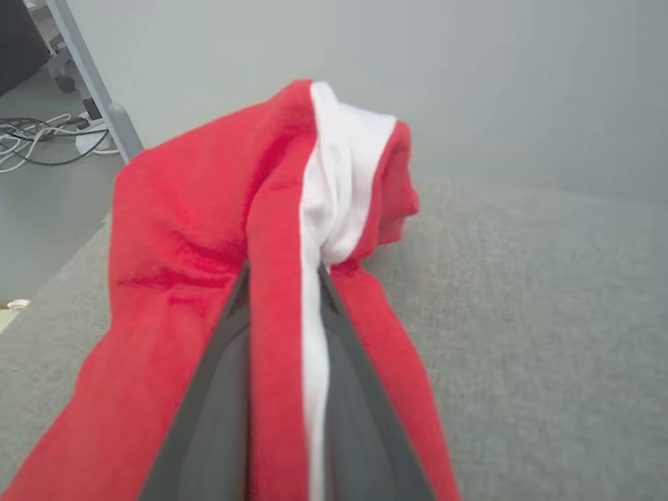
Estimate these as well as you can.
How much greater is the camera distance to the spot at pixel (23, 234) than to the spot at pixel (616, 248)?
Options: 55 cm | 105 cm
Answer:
55 cm
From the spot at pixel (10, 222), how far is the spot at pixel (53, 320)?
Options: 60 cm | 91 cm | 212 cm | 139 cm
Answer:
91 cm
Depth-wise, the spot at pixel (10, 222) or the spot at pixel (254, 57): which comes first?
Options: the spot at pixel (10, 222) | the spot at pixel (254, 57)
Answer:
the spot at pixel (254, 57)
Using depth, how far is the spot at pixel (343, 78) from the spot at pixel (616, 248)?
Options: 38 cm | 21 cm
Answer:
38 cm
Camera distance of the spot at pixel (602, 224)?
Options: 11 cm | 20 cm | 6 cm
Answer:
20 cm
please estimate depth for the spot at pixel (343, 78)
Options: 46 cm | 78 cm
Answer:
46 cm
